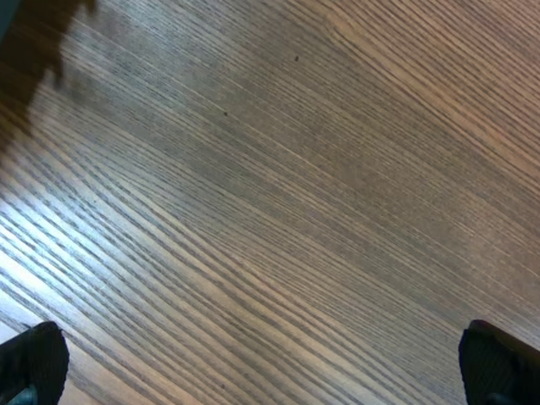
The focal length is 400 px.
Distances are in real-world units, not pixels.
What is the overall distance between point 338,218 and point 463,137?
7.7 centimetres

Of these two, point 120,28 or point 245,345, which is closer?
point 120,28

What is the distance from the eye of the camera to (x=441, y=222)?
212 mm

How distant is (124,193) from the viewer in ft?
0.705

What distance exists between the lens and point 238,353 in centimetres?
22.9

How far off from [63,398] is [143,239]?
115 millimetres

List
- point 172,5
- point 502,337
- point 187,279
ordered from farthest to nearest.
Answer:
point 187,279 > point 172,5 > point 502,337

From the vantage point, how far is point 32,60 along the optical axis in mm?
204

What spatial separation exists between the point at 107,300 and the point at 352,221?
5.74 inches

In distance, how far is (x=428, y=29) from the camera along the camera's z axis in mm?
197

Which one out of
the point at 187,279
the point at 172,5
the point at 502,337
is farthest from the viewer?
the point at 187,279

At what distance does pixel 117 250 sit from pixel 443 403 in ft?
0.680

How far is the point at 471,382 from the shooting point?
91 mm

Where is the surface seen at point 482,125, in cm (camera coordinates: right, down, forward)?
(10.9, -4.0, 20.3)

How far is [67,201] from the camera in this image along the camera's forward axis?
21.7 cm

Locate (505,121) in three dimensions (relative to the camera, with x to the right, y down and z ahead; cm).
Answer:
(12.1, -4.2, 20.3)

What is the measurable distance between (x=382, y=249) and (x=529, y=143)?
9.3 centimetres

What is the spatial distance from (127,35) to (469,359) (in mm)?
203

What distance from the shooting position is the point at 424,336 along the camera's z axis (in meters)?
0.223

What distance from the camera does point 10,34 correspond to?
202 millimetres

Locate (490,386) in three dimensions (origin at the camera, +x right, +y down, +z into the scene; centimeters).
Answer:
(4.6, 3.8, 8.2)

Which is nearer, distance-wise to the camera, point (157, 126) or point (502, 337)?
point (502, 337)
